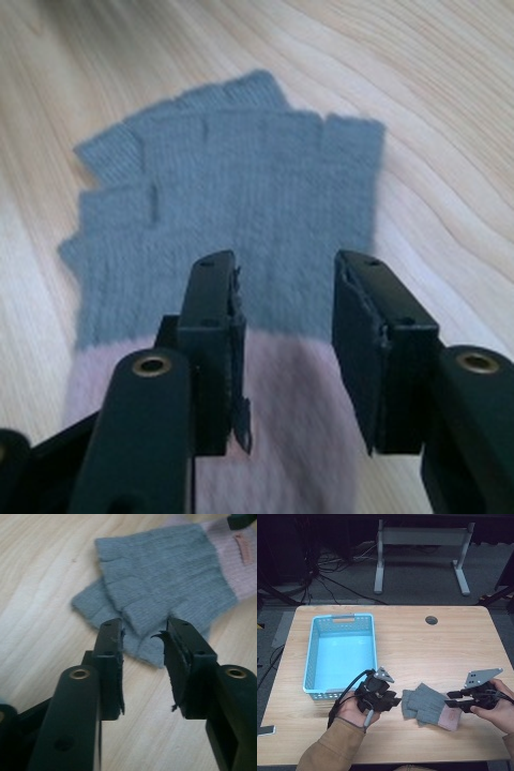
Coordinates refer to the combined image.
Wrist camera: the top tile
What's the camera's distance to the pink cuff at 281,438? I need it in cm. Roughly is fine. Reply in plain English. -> The estimated depth of the pink cuff at 281,438 from the camera is 13 cm.
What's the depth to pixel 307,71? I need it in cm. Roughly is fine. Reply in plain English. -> The estimated depth of pixel 307,71 from the camera is 22 cm.
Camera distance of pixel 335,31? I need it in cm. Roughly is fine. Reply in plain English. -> The z-distance from the camera to pixel 335,31 is 23 cm.
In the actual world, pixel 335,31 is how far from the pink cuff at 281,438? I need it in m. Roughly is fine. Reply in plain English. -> Going straight from pixel 335,31 to the pink cuff at 281,438 covers 0.19 m.
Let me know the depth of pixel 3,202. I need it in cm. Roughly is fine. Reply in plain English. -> Pixel 3,202 appears at a camera distance of 19 cm.
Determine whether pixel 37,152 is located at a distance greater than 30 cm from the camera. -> nope
